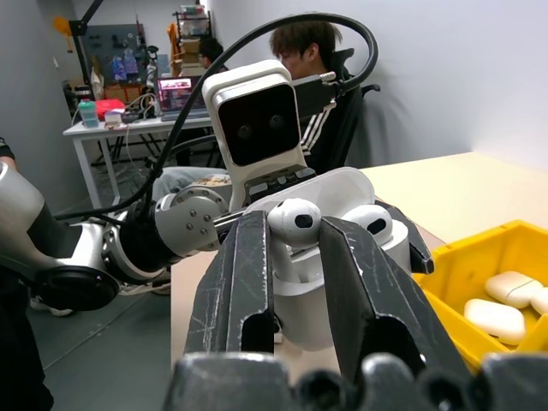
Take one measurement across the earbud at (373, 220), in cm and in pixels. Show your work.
True size ≈ 1.5 cm
Edge pixels: (355, 208), (390, 233)
Apparent size = √((390 - 355)² + (233 - 208)²) = 43 px
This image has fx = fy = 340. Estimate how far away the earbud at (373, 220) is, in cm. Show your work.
Distance from the camera = focal length · true size / apparent size = 340 · 1.5 / 43 = 11.9 cm
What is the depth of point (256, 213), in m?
0.099
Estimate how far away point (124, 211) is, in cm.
29.4
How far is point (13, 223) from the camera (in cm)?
25.2
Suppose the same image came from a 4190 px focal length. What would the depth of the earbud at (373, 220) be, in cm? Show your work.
Distance from the camera = focal length · true size / apparent size = 4190 · 1.5 / 43 = 146.2 cm
